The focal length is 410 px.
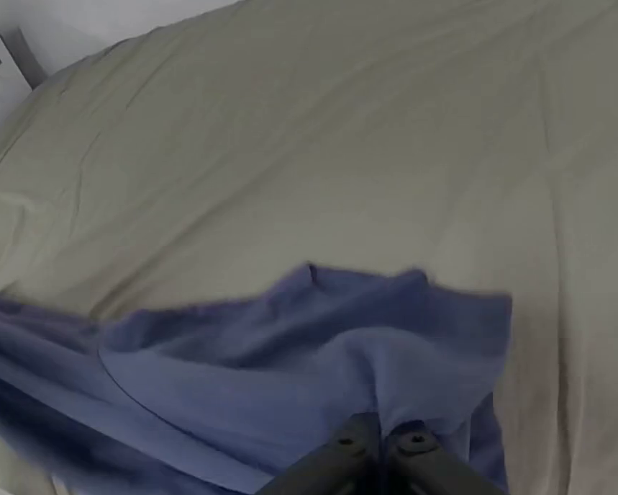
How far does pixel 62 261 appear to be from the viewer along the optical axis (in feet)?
1.381

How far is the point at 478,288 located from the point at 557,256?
60 mm

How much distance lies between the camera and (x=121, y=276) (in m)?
0.364

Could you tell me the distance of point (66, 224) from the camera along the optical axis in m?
0.470

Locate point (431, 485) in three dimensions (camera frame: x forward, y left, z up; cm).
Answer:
(6.8, -2.2, -4.7)

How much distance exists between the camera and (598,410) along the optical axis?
167mm

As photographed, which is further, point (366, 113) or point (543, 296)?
point (366, 113)

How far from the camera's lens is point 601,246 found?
22.3 centimetres

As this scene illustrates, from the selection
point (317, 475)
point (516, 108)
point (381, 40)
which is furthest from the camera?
point (381, 40)

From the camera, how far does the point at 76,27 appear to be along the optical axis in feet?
4.102

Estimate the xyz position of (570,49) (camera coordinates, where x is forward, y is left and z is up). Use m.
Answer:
(0.367, -0.292, 0.234)

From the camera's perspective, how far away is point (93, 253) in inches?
15.98

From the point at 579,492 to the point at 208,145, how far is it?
0.462 meters

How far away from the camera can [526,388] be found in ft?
0.629

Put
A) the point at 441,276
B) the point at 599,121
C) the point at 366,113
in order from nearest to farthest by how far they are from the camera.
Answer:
the point at 441,276, the point at 599,121, the point at 366,113

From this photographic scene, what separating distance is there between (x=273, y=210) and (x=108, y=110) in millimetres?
530

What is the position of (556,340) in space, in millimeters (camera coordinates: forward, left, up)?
(201, -140, -55)

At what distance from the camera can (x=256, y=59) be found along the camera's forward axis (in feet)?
1.947

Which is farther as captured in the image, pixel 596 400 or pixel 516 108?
pixel 516 108

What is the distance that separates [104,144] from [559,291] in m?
0.625

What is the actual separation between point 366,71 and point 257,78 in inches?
6.59

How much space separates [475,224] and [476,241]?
0.016m

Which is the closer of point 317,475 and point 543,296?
point 317,475
